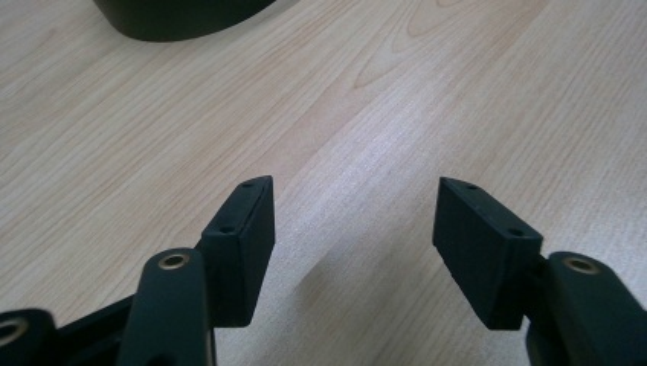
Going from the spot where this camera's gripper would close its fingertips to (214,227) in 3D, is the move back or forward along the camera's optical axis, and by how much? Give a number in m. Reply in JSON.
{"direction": "back", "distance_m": 0.042}

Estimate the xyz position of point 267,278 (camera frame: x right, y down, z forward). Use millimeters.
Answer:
(-21, 35, 123)

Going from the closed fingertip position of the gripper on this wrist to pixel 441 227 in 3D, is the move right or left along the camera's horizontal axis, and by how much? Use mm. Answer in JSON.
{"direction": "right", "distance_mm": 24}

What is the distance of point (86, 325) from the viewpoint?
0.06 m

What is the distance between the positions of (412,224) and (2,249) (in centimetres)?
17.9

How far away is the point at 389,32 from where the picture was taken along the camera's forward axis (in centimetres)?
18.3

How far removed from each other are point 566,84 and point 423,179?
82mm

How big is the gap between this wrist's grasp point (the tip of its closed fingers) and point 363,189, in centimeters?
2.3

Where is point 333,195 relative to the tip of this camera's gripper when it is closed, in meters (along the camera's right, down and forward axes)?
(-0.006, -0.002, 0.023)

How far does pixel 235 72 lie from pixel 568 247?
17.3 cm

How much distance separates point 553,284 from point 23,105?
27.0 cm

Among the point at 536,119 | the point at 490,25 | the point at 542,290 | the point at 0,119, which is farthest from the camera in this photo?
the point at 0,119

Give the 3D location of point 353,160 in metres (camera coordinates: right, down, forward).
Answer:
(0.013, -0.010, 0.143)

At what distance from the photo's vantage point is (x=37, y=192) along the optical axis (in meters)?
0.16

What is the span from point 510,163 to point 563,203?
2.3 cm

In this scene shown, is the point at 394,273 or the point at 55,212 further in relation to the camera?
the point at 55,212

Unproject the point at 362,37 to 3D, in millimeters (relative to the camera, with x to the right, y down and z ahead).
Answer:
(22, -81, 184)

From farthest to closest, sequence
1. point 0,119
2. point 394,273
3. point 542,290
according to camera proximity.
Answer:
point 0,119 > point 394,273 > point 542,290

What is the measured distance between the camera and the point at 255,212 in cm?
8.1

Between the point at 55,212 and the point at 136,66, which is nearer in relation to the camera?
the point at 55,212

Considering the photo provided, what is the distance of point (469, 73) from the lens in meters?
0.16

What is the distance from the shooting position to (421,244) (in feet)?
0.40

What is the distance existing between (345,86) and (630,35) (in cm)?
13.6

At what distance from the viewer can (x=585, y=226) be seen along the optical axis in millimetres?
116

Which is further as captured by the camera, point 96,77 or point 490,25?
point 96,77

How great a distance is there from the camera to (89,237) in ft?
0.47

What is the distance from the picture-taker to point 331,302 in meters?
0.12
